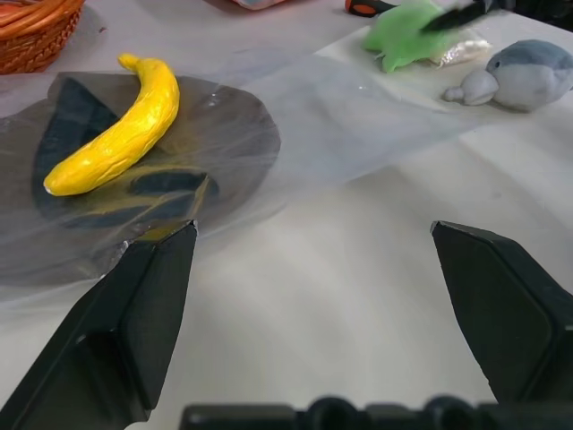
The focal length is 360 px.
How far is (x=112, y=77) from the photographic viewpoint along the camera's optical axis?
306mm

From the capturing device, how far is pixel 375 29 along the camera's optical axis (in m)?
0.42

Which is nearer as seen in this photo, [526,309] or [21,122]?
[526,309]

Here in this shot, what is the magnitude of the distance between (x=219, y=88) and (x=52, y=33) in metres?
0.17

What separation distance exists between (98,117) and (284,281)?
20.1 centimetres

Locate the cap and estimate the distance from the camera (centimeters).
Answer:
(81, 124), 27.5 centimeters

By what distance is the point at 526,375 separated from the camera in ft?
0.21

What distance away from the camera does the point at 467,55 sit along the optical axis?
17.17 inches

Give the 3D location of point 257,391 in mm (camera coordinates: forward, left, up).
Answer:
(186, 15, -92)

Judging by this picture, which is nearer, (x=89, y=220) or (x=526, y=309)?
(x=526, y=309)

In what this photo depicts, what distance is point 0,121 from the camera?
0.899 ft

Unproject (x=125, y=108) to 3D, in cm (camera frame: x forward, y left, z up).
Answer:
(29.0, 13.3, 9.1)

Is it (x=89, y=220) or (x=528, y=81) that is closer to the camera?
(x=89, y=220)

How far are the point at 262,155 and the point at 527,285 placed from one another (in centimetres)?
24.0

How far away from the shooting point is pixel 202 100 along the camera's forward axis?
0.32 meters

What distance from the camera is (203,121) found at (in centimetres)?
30.2

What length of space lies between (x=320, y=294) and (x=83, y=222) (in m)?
0.16

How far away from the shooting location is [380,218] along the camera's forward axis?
0.27 metres

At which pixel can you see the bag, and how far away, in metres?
[341, 107], 0.354 metres
